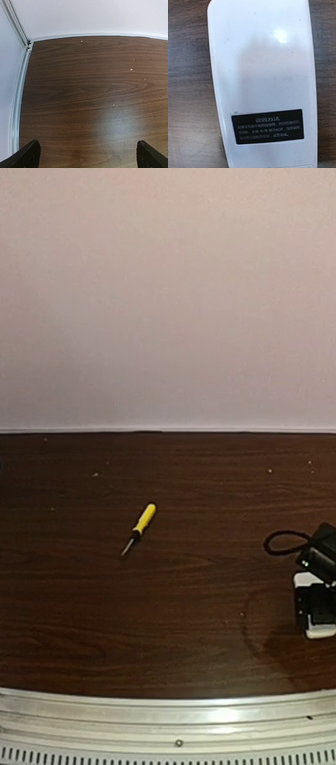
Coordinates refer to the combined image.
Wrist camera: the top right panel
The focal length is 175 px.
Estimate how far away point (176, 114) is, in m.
0.107
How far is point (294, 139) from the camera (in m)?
0.089
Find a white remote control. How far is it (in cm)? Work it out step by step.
Position in the image: (262, 90)
Opposite edges: (216, 101), (315, 92)
Apparent size = sqrt((315 - 216)^2 + (101 - 92)^2) = 99 px
Actual size: about 5.1 cm
Distance from the camera = focal length * actual size / apparent size = 175 * 5.1 / 99 = 9.0 cm
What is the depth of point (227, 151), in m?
0.091
